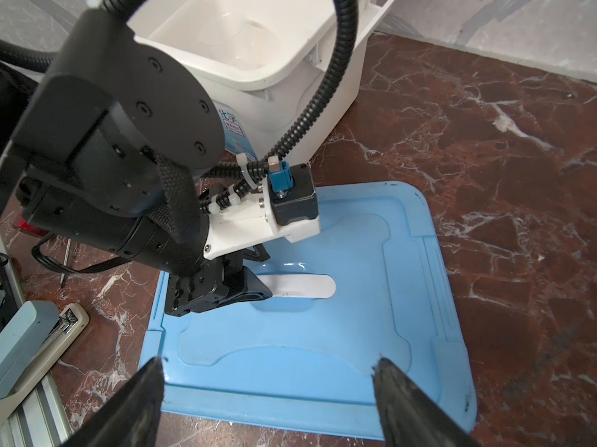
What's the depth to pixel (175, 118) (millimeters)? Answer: Estimated at 107 millimeters.
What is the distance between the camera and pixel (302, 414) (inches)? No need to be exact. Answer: Maybe 9 inches.
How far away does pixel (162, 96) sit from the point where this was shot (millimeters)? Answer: The camera is 104 millimeters from pixel (162, 96).
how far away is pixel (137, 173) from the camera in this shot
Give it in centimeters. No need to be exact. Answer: 10 centimeters from the camera.
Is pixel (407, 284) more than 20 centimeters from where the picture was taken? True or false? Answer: True
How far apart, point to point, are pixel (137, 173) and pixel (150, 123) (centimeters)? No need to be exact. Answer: Estimated: 2 centimeters.
